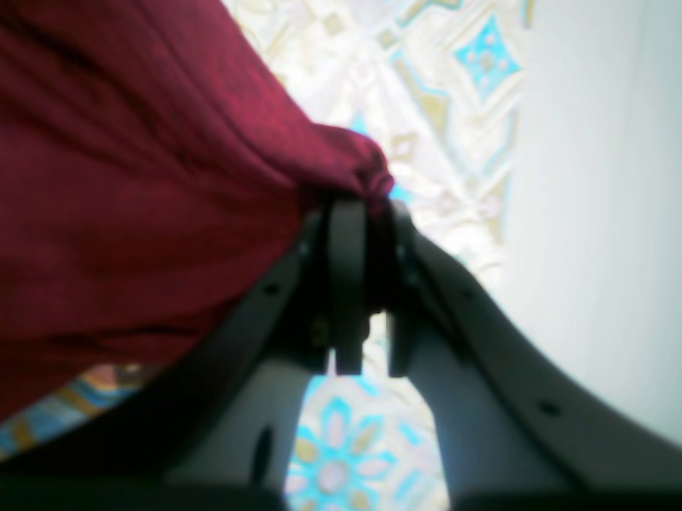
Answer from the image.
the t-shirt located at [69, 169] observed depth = 12.8 cm.
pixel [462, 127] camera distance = 18.8 cm.
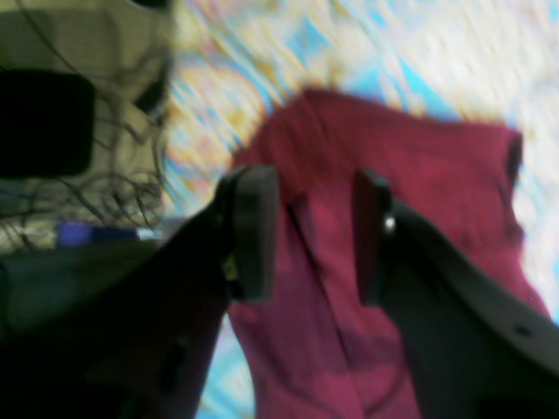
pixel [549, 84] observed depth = 21.9 cm.
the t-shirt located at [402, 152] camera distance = 21.2 cm.
